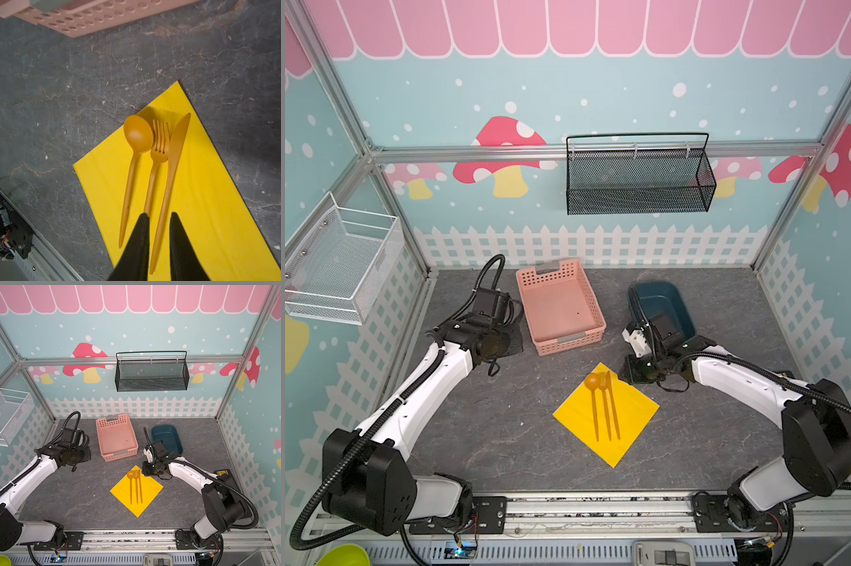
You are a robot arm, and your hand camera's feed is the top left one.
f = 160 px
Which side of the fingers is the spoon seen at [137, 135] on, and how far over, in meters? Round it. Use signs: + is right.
-0.02
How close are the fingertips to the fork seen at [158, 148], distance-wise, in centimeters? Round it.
9
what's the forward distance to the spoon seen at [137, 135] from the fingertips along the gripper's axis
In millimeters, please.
98
